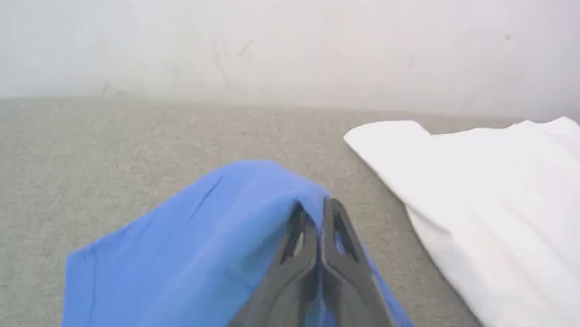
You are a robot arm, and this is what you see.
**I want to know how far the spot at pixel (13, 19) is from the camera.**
42.8 centimeters

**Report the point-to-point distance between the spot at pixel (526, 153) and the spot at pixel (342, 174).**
17.5 centimeters

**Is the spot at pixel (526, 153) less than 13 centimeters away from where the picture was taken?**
no

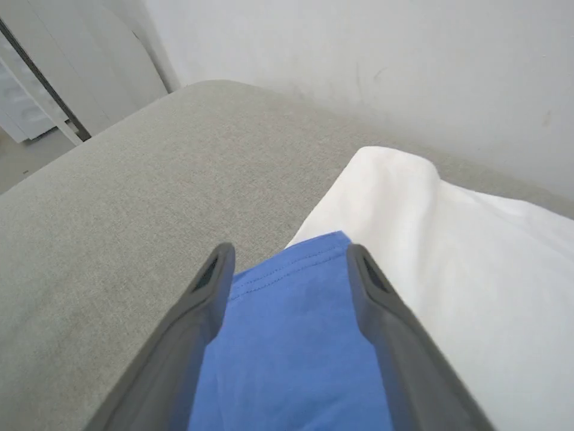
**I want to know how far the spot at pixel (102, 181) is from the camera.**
33.5 centimeters

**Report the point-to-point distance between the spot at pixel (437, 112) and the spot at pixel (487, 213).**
22.7 centimeters

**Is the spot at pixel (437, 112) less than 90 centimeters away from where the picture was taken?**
yes

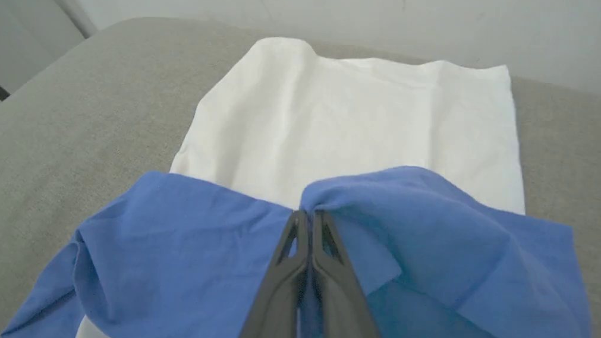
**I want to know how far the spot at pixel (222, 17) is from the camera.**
64.8 centimeters

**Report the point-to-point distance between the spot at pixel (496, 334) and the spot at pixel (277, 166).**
18.0 centimeters

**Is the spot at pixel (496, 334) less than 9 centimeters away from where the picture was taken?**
no

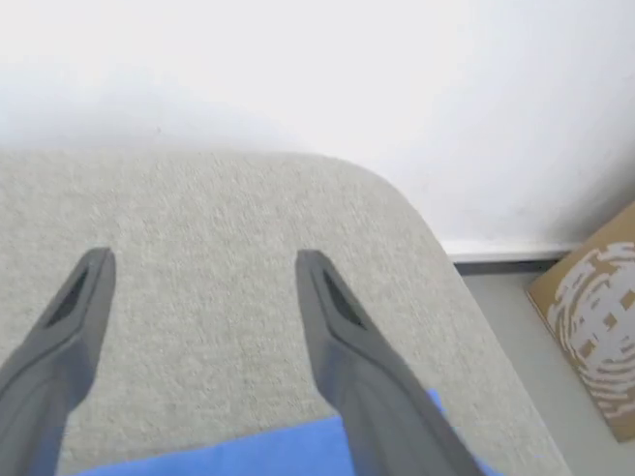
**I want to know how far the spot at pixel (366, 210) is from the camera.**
35.0 centimeters

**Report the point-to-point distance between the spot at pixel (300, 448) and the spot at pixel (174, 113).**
32.9 centimeters

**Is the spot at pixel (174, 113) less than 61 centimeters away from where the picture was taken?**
yes

